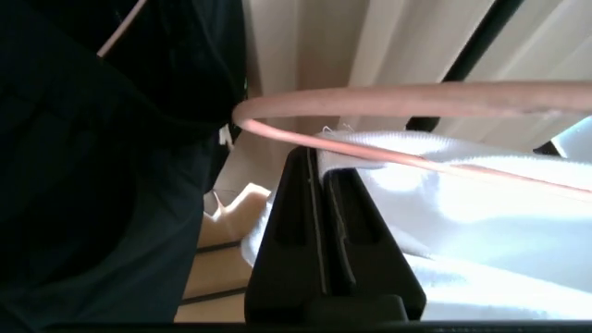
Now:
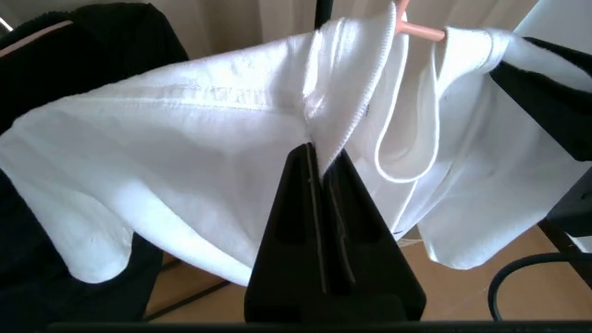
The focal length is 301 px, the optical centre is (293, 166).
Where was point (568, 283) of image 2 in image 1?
out of view
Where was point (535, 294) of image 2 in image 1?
out of view
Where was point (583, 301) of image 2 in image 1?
out of view
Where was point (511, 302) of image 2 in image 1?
out of view
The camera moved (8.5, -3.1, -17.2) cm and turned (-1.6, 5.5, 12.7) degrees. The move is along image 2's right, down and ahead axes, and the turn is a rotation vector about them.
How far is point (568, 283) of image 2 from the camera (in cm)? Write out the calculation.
Match in image 1: out of view, so can't triangulate
Depth ≈ 116.6 cm
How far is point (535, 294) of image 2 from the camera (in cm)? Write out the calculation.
Match in image 1: out of view, so can't triangulate
Depth ≈ 115.1 cm
